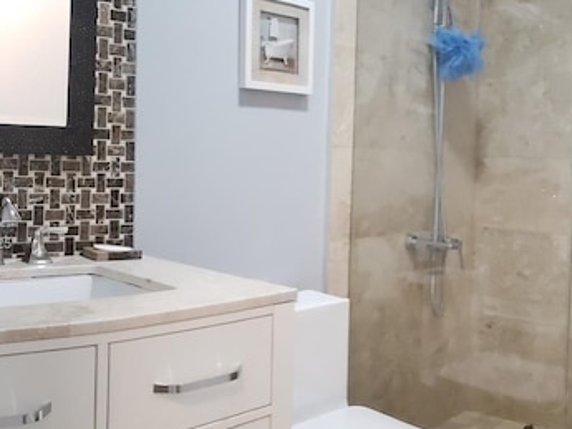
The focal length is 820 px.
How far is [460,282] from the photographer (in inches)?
124

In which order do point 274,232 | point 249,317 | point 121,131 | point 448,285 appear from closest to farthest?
point 249,317 → point 121,131 → point 274,232 → point 448,285

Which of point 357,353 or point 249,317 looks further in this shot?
point 357,353

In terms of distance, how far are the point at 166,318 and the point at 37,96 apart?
0.79 m

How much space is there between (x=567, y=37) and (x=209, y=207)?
1.64 meters

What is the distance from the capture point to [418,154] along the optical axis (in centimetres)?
294

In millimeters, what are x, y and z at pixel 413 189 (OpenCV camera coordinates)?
(456, -88, 2917)

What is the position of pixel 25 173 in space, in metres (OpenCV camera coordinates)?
(-0.60, -0.09, 1.94)

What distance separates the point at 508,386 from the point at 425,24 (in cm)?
142

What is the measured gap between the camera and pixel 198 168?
7.35 ft

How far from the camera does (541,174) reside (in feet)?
10.3

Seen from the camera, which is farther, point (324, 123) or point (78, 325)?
point (324, 123)

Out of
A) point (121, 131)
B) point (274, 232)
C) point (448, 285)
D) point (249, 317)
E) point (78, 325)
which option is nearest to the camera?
point (78, 325)

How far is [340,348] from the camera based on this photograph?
2301mm

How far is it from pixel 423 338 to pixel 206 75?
1.33m

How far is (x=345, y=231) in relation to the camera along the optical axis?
2657 mm

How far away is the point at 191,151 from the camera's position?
87.6 inches

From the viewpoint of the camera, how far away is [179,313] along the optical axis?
139 centimetres

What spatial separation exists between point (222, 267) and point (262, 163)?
33 centimetres

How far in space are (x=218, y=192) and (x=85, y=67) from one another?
508 millimetres

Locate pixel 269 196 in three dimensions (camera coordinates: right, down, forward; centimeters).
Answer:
(-5, -5, 244)

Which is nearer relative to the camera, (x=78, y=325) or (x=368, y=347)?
(x=78, y=325)

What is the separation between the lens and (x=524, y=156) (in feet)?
10.5
